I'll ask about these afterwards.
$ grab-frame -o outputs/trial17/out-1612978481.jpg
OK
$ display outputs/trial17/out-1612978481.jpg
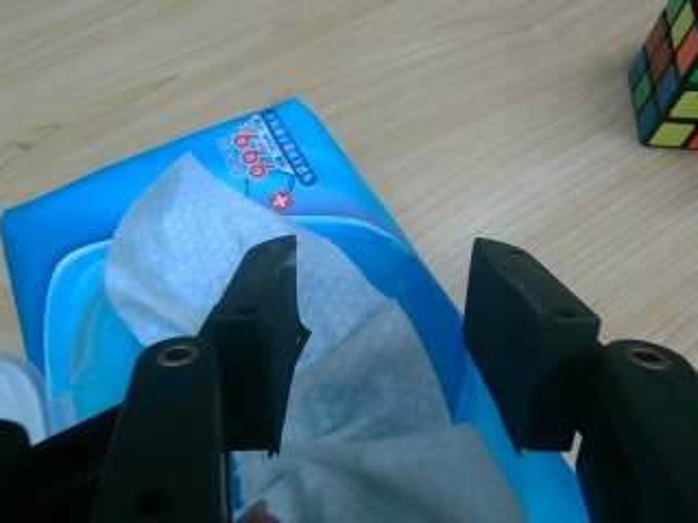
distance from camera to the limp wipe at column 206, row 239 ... 13.2 cm
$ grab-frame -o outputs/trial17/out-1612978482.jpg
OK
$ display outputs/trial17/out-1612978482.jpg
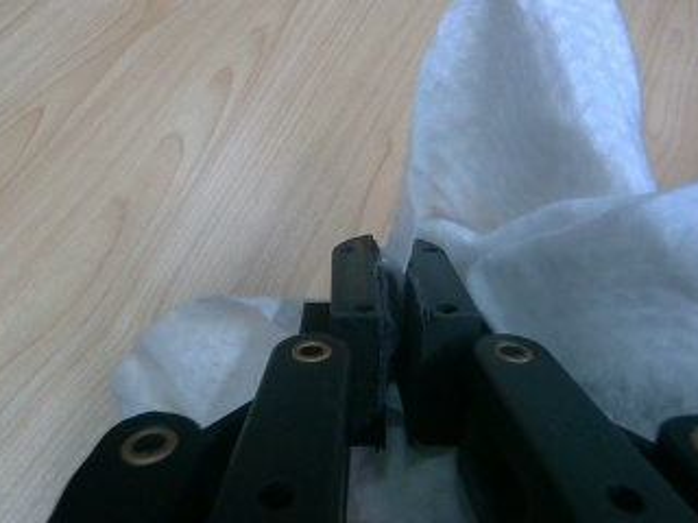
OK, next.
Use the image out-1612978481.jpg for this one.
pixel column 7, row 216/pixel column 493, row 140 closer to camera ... pixel column 7, row 216
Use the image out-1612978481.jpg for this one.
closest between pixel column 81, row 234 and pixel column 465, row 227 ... pixel column 81, row 234
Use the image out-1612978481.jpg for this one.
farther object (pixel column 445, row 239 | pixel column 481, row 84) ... pixel column 481, row 84
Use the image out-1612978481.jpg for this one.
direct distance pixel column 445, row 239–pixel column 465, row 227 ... 1.1 cm
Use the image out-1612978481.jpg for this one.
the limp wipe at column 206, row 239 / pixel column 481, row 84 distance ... 19.8 cm
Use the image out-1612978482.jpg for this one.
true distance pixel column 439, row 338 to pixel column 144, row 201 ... 17.2 cm
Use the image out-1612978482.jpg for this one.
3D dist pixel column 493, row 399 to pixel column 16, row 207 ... 21.5 cm
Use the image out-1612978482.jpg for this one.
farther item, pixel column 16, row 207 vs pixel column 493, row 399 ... pixel column 16, row 207
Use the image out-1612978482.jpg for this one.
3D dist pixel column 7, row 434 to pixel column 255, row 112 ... 17.2 cm
